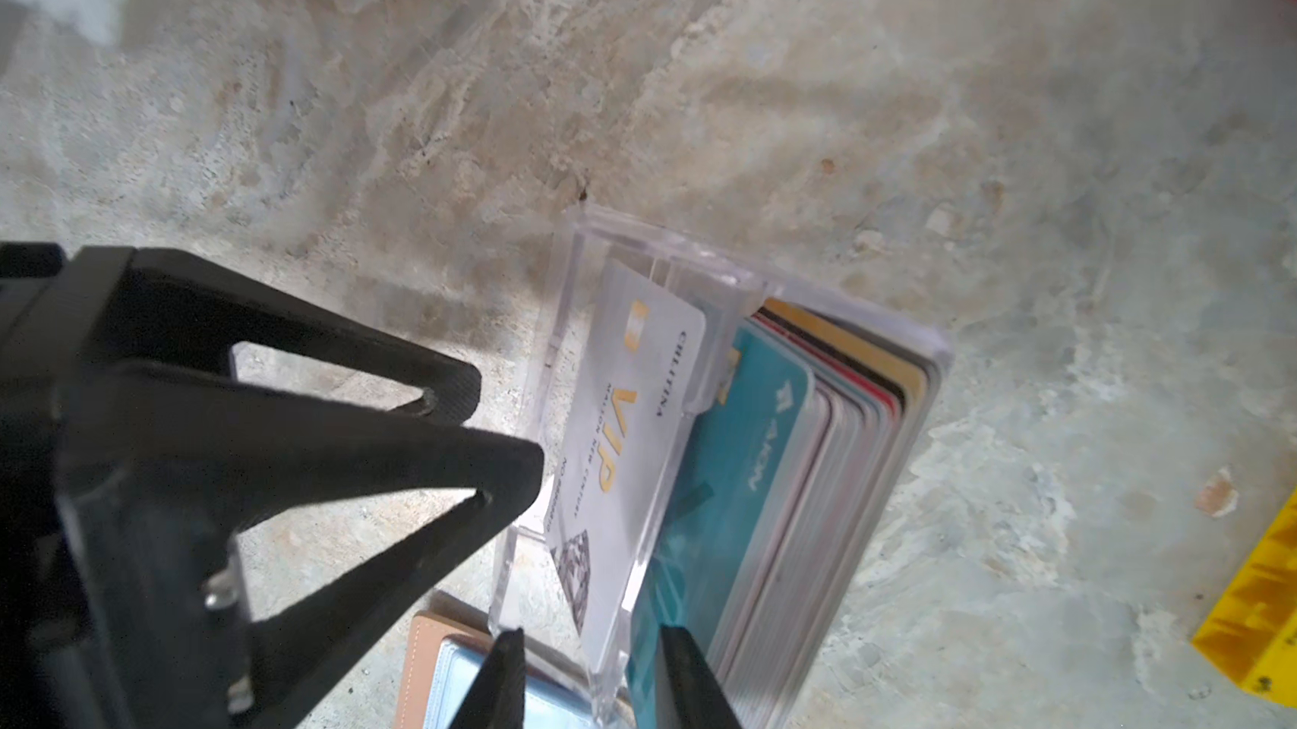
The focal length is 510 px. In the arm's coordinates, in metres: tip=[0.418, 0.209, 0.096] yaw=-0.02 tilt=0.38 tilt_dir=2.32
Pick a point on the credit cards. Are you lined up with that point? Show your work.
Credit cards: at (739, 478)
Spot straight below the gripper: (615, 575)
Offset right in the image: about 0.025 m
Offset up in the image: about 0.033 m
Image right, in the arm's axes = (cos(yaw), sin(yaw)) = (cos(-0.02), sin(-0.02)) = (1.000, -0.020)
Image up, in the arm's axes = (-sin(yaw), cos(yaw)) = (0.020, 1.000)
Move = offset right * image right + offset up * image up = 0.025 * (1.000, -0.020) + 0.033 * (0.020, 1.000) = (0.026, 0.033) m
New position = tip + move = (0.418, 0.209) + (0.026, 0.033) = (0.444, 0.242) m
Distance to move = sqrt(0.026^2 + 0.033^2) = 0.042 m
Lined up (within 0.02 m)? 0.042 >= 0.02, so no
